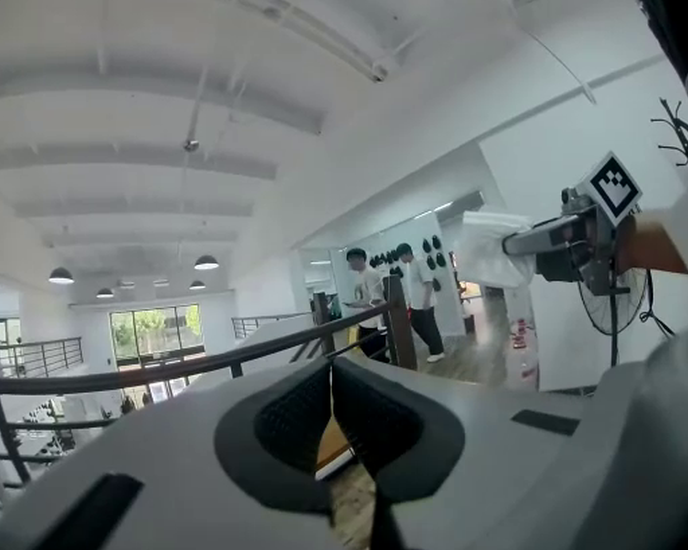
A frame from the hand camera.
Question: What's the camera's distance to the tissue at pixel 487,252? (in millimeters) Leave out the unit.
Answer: 227

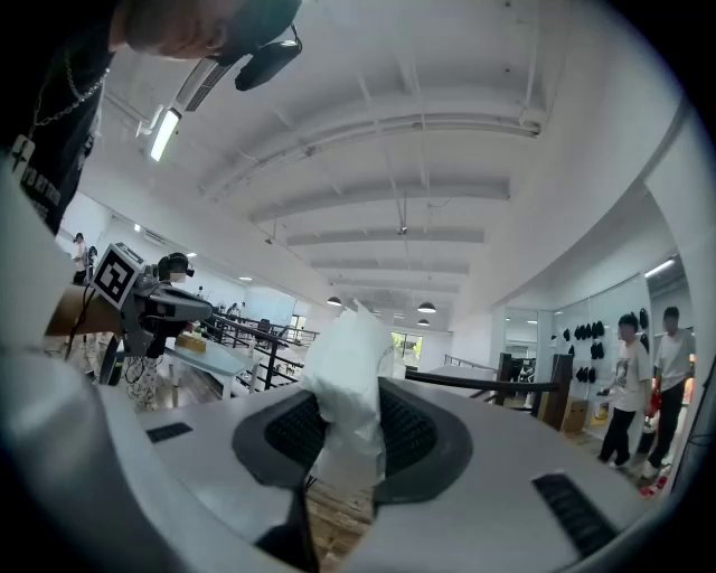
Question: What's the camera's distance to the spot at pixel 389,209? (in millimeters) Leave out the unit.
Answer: 3165

